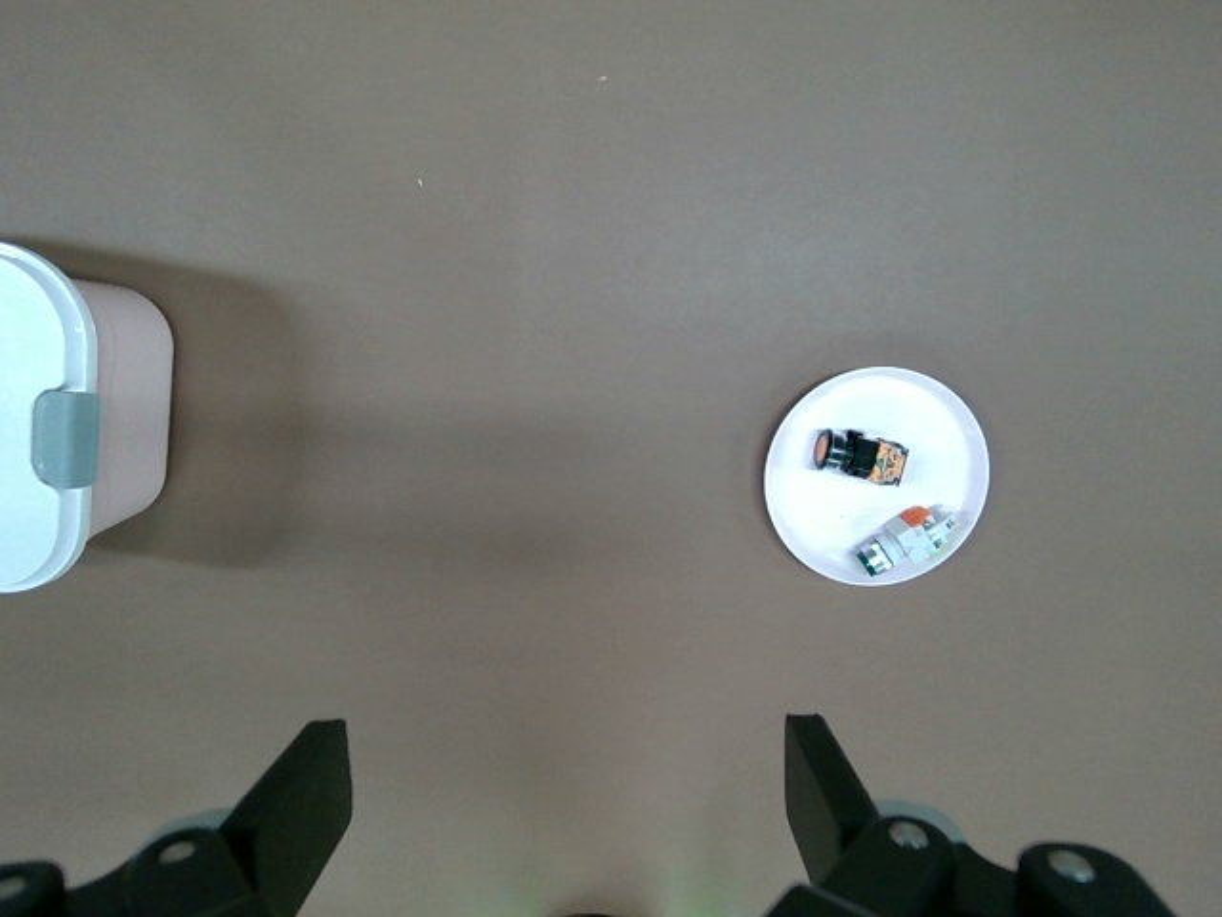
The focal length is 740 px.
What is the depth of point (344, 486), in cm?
64.6
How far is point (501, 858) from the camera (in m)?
0.705
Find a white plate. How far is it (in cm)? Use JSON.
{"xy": [825, 511], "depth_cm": 62.8}
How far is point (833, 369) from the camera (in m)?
0.613
